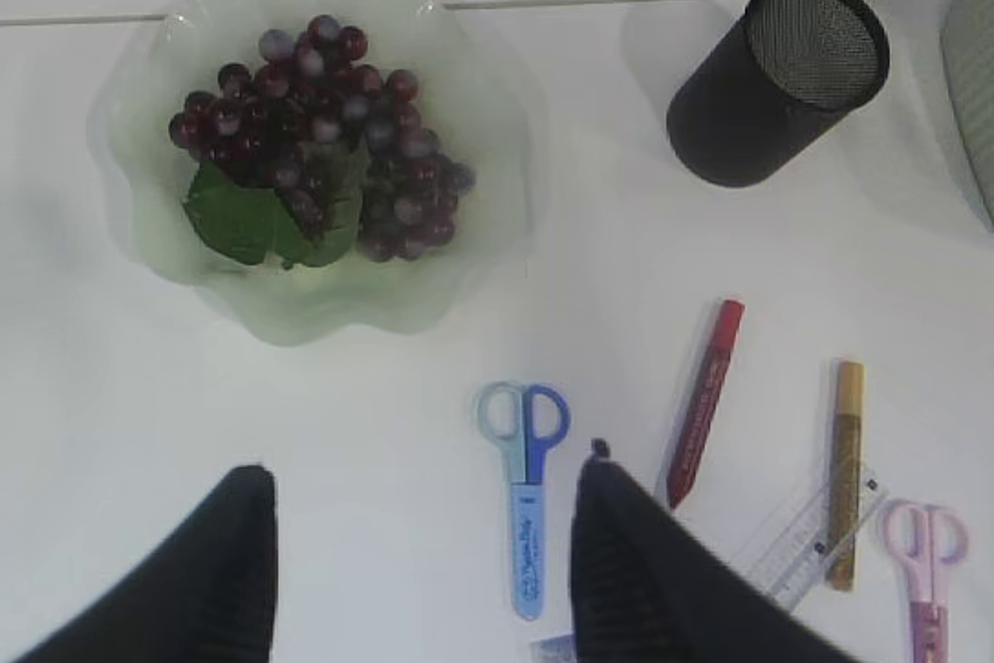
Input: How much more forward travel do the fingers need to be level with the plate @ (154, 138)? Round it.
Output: 14 inches.
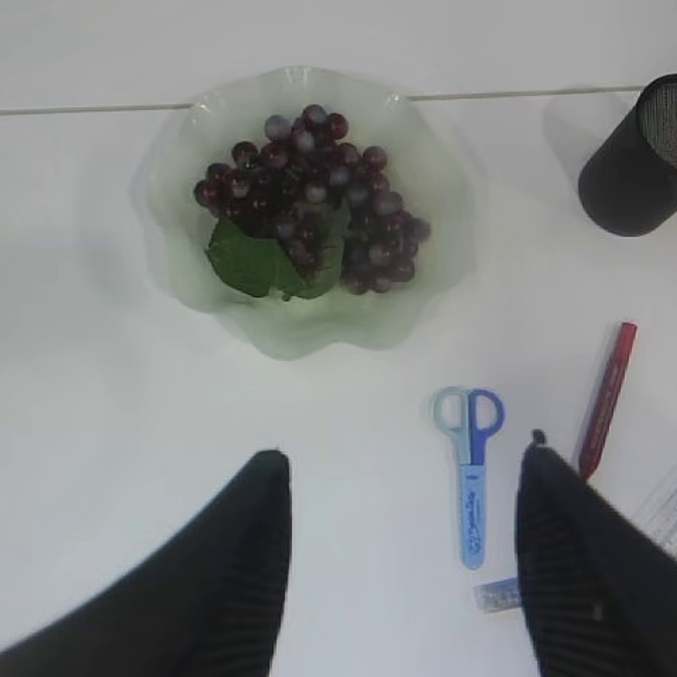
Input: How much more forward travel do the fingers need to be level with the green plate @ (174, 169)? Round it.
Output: 15 inches.
